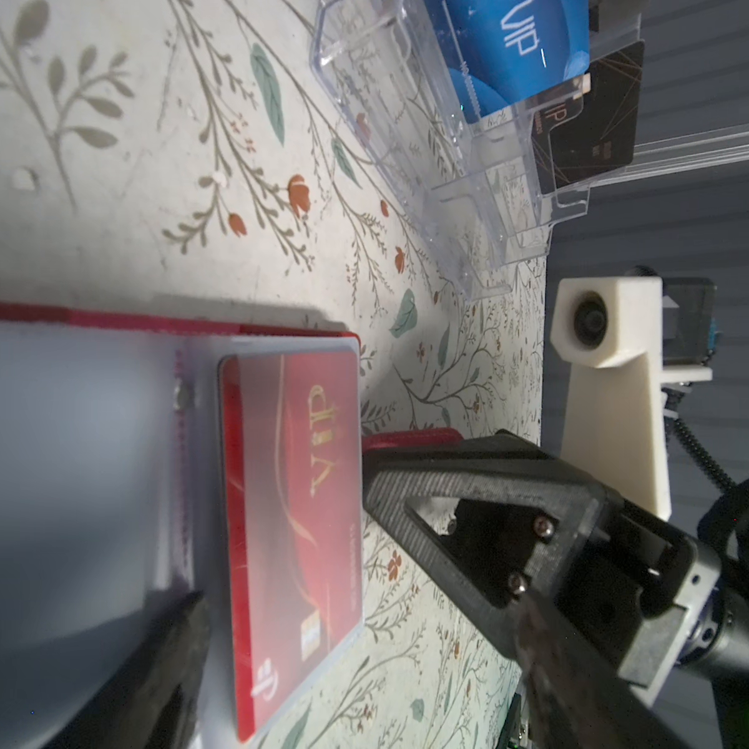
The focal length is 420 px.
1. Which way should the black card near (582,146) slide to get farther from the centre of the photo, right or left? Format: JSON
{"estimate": "right"}
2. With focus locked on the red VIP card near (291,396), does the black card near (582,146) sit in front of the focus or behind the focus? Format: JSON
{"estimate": "behind the focus"}
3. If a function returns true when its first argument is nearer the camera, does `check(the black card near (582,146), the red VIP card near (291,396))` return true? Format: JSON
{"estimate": "no"}
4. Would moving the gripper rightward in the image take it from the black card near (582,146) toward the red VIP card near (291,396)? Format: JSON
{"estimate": "no"}
